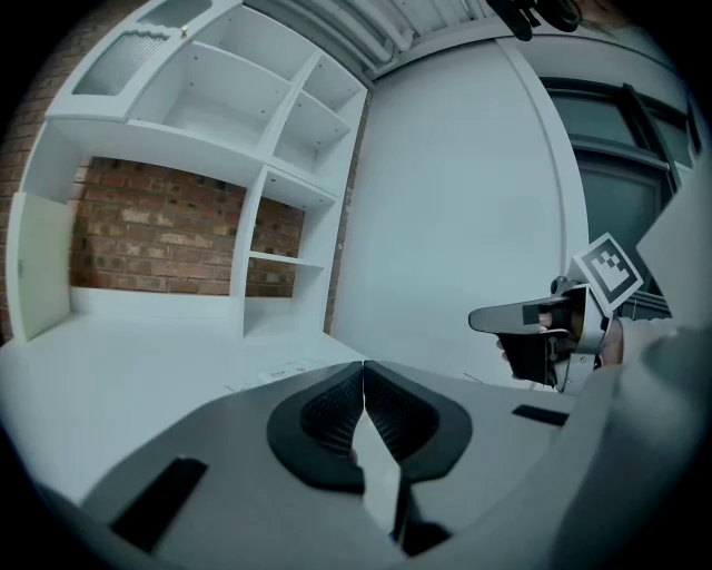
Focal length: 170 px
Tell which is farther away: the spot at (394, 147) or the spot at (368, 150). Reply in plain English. The spot at (368, 150) is further away.
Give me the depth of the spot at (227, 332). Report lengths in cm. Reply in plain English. I'd estimate 42.6 cm.
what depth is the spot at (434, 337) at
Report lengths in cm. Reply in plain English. The camera is 64.0 cm from the spot at (434, 337).
